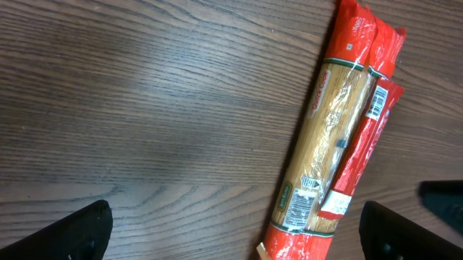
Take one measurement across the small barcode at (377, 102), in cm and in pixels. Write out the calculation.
Actual size ≈ 3.2 cm
Endpoints: (372, 117), (383, 88)
Apparent size = sqrt((383 - 372)^2 + (117 - 88)^2) = 31 px
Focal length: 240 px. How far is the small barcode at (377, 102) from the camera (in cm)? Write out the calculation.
Depth = focal length * actual size / apparent size = 240 * 3.2 / 31 = 24.8 cm
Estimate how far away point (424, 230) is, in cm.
6.7
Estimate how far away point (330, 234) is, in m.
0.269
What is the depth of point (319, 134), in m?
0.235
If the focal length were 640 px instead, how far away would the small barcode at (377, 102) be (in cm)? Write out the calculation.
Depth = focal length * actual size / apparent size = 640 * 3.2 / 31 = 66.1 cm
